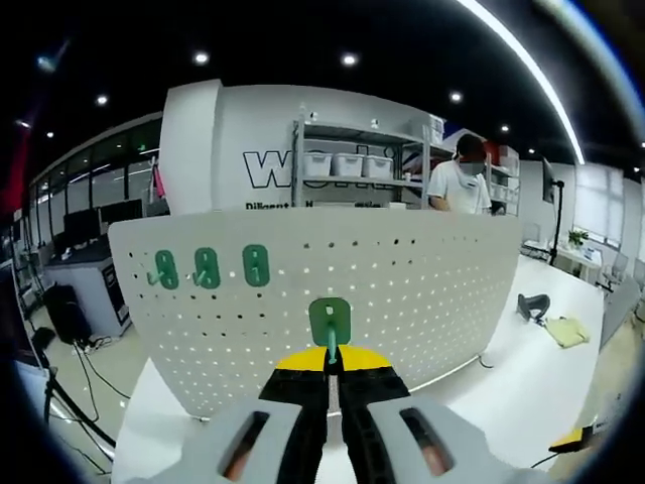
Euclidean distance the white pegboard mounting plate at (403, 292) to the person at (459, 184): 138 cm
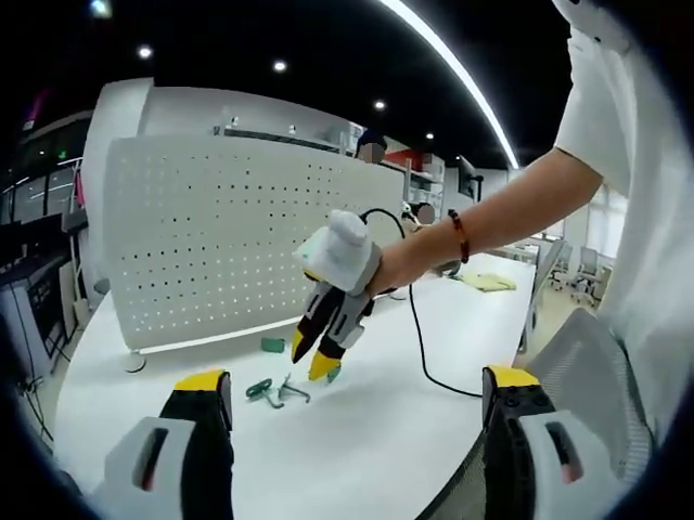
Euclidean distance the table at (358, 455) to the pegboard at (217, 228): 39 cm
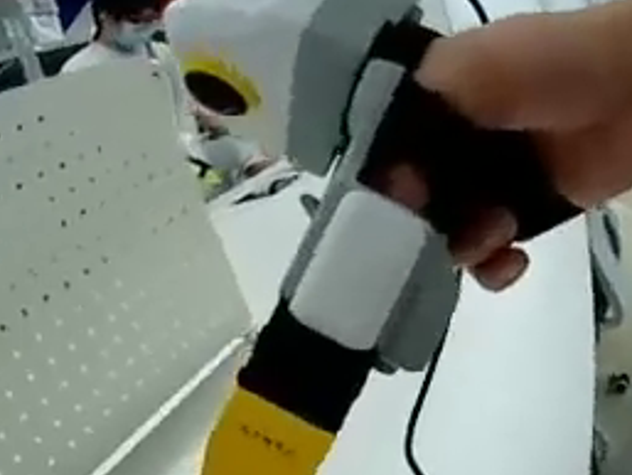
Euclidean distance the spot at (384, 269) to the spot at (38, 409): 41 cm
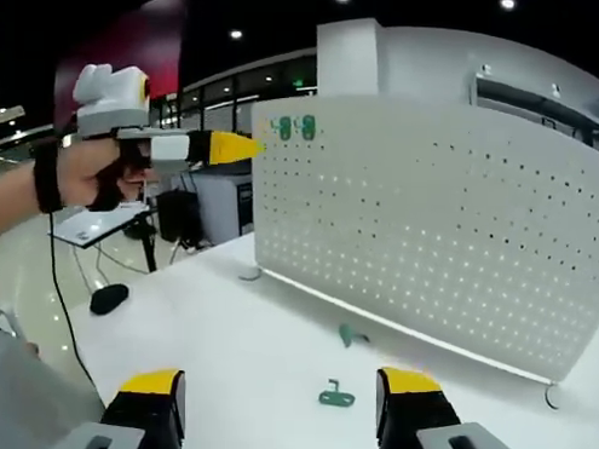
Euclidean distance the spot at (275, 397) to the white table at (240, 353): 9 cm
